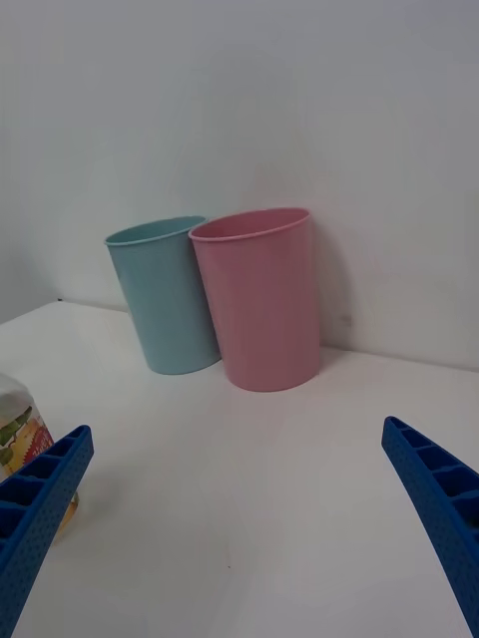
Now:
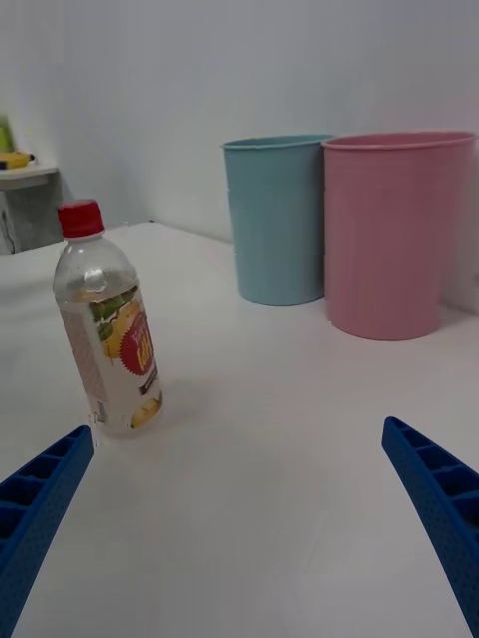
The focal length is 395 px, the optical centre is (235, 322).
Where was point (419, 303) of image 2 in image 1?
[298, 355]
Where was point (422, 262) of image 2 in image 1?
[290, 322]
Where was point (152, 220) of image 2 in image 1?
[59, 298]
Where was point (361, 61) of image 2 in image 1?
[214, 154]
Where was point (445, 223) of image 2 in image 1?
[301, 288]
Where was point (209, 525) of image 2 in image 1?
[129, 616]
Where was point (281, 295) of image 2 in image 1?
[184, 363]
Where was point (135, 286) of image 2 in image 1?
[29, 407]
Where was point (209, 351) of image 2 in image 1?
[121, 434]
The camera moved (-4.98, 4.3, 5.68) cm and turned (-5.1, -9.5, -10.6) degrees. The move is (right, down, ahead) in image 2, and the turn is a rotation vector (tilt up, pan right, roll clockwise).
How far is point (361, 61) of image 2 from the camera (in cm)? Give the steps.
In image 1: (214, 154)
Lens distortion: too large to triangulate
Estimated depth ≈ 52.0 cm
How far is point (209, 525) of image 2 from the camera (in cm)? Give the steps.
In image 1: (129, 616)
Lens distortion: too large to triangulate
Estimated depth ≈ 27.9 cm
